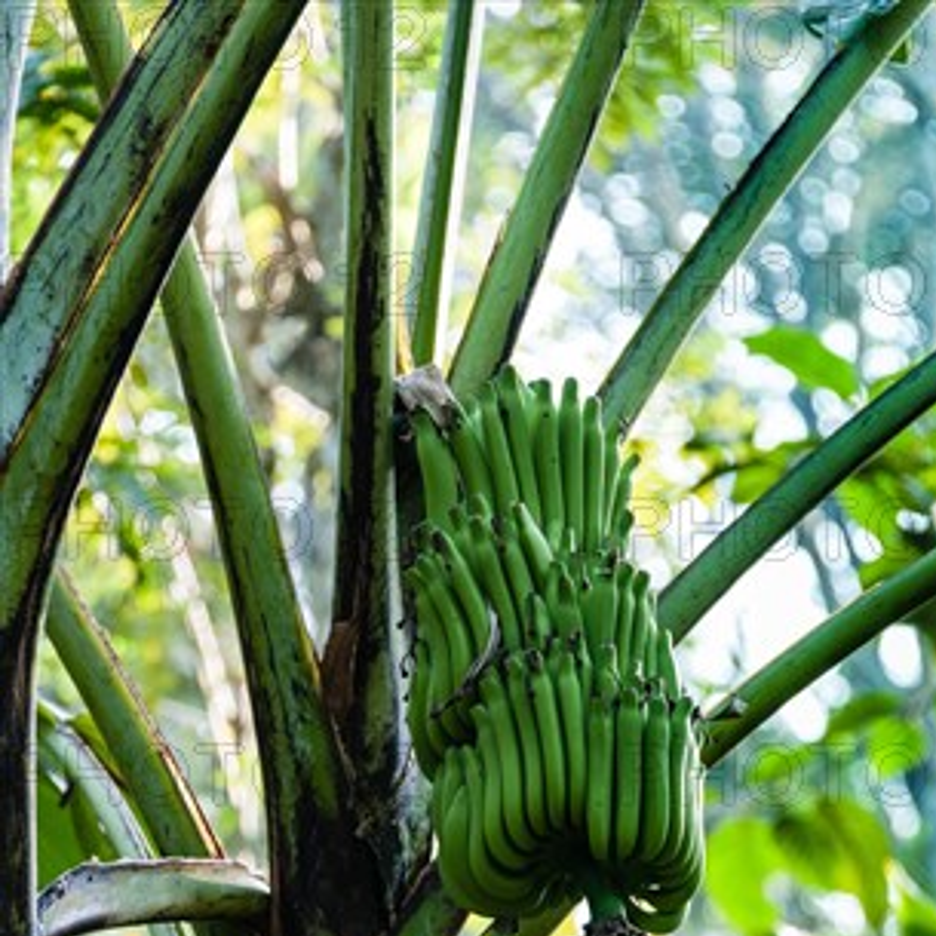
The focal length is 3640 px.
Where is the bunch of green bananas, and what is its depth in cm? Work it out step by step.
Position in the image: (544, 670)
Opposite edges: (495, 382), (581, 891)
Size in the image = √((581 − 495)² + (891 − 382)²) = 516 px
Real size ≈ 45.4 cm
Depth = focal length × real size ÷ size in the image = 3640 × 45.4 ÷ 516 = 320.3 cm
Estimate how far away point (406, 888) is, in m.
3.556
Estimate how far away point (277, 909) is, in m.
3.524
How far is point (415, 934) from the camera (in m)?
3.509
